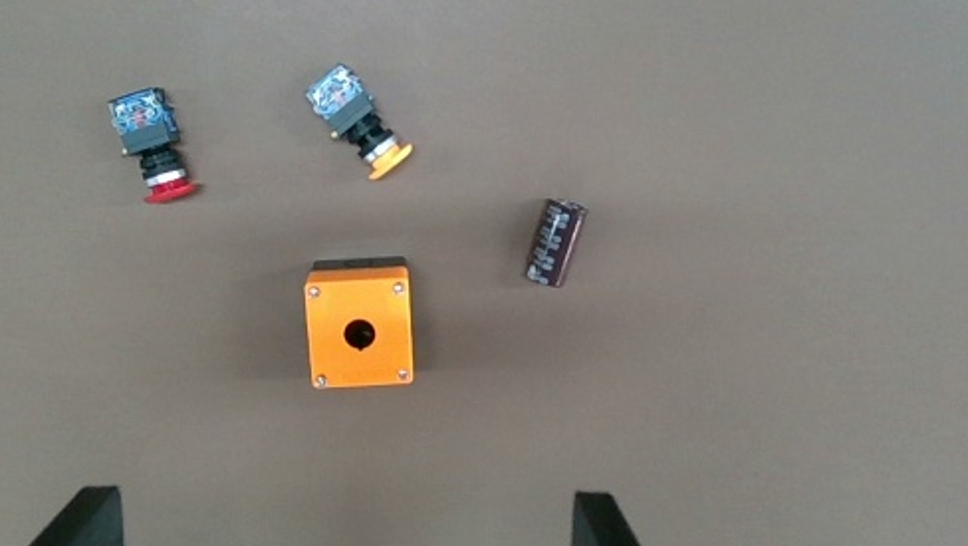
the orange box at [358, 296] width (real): 7.0 cm
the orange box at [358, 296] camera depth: 53.1 cm
